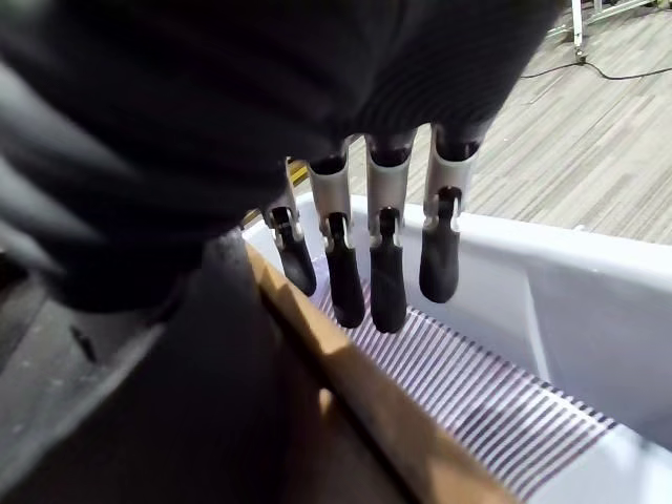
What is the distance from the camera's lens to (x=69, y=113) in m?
0.047

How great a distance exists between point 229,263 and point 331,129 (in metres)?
0.039

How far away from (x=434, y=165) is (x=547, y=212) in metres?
0.895

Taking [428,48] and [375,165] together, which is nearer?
[428,48]

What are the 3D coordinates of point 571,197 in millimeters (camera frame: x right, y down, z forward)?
(630, -176, 834)

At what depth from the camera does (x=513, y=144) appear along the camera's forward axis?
1.080 metres

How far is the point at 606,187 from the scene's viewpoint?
2.673 feet

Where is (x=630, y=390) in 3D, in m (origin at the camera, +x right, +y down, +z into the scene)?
(0.154, 0.061, 0.164)

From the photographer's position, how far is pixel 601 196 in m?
0.803

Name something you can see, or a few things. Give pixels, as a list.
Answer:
- box wall [566,284]

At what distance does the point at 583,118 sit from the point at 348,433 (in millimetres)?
1362

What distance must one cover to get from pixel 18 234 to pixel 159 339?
3.3 cm

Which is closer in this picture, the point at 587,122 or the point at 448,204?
the point at 448,204

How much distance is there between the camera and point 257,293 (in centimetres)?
9.5

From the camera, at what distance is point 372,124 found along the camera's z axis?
83 mm

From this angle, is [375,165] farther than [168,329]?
Yes

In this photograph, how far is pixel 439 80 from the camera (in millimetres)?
71

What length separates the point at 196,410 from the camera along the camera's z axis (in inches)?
2.46
